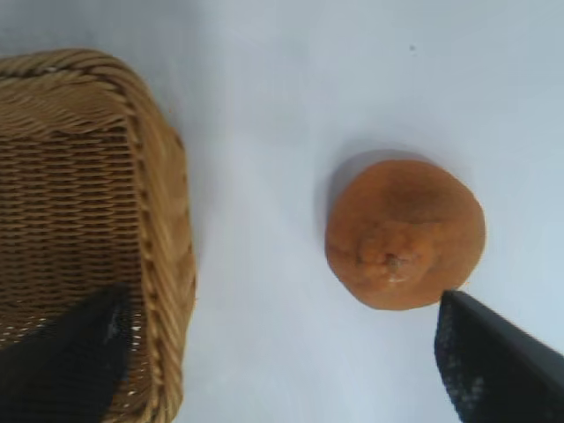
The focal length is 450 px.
pixel (x=415, y=278) distance from lens:
8.3 in
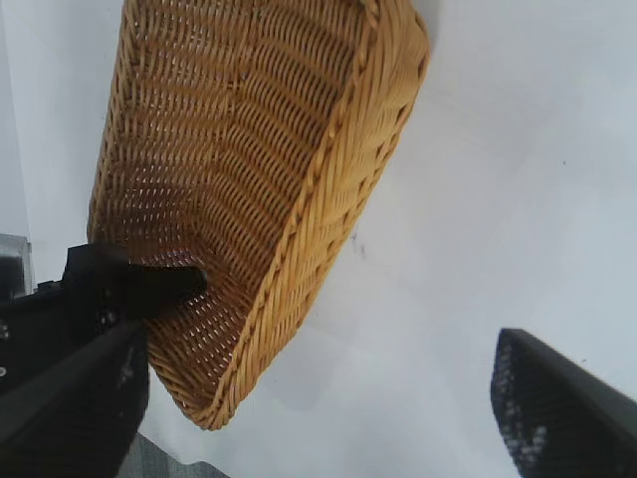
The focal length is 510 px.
pixel (x=582, y=215) distance from lens:
9.0 in
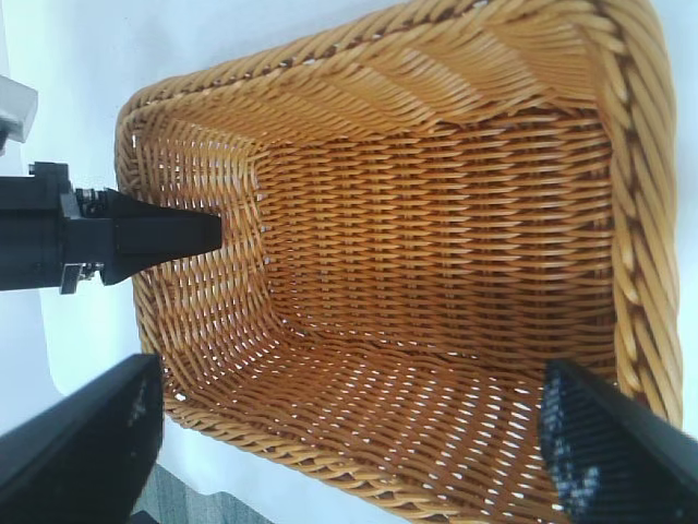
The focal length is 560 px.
pixel (x=466, y=38) distance from lens:
7.3 in
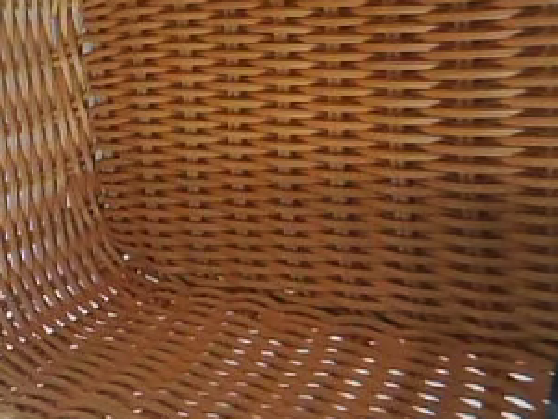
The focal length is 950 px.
pixel (x=190, y=138) distance from lens:
13.1 in
